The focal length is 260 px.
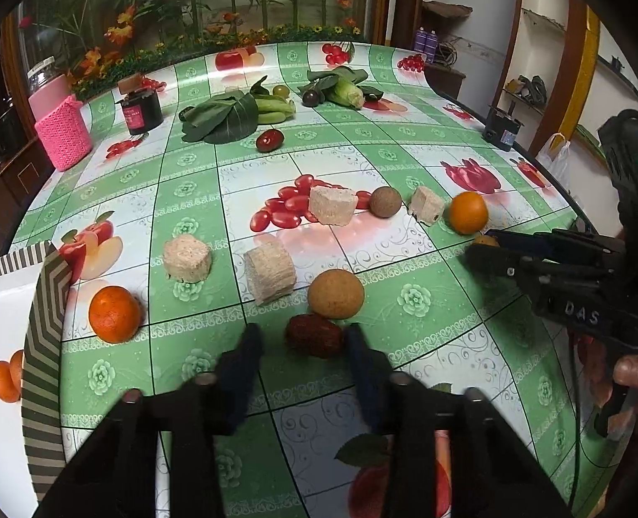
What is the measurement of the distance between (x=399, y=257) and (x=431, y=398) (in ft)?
0.356

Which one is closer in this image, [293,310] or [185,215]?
[293,310]

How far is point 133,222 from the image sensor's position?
166 millimetres

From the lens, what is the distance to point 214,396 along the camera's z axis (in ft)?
0.230

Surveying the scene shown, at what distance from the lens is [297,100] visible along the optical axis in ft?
1.081

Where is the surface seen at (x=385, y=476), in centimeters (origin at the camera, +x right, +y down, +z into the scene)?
(3.3, 10.0, 8.4)

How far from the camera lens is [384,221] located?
0.181m

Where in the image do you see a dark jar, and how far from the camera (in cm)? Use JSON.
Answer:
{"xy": [140, 111], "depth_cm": 24.4}

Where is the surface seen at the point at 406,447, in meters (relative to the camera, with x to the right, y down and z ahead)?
(0.023, 0.047, 0.049)

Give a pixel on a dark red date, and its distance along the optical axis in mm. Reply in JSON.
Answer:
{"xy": [313, 335], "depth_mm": 114}

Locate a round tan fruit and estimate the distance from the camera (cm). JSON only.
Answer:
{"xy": [336, 292], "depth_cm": 12.0}

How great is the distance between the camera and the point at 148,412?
2.27 inches

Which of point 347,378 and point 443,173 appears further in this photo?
point 443,173

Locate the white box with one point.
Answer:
(7, 307)

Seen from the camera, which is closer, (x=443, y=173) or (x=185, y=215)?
(x=185, y=215)

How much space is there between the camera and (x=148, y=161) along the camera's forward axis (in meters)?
0.219

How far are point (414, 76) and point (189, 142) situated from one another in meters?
0.521

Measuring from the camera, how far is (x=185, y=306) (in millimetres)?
131

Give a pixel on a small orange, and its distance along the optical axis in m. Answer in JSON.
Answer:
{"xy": [114, 309], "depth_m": 0.100}

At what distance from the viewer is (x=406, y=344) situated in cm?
12.8

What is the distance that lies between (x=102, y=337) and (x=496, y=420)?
17.4 cm

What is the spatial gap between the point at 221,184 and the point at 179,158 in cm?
7.8

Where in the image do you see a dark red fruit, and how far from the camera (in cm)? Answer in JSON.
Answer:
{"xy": [269, 139], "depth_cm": 21.7}
